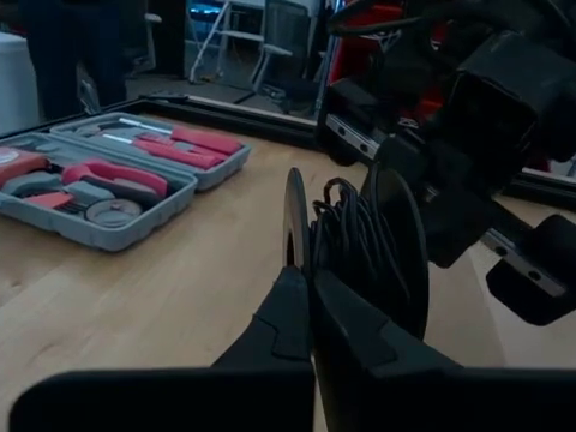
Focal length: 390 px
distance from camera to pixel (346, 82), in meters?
The depth is 0.255 m.

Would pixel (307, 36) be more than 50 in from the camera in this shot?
yes

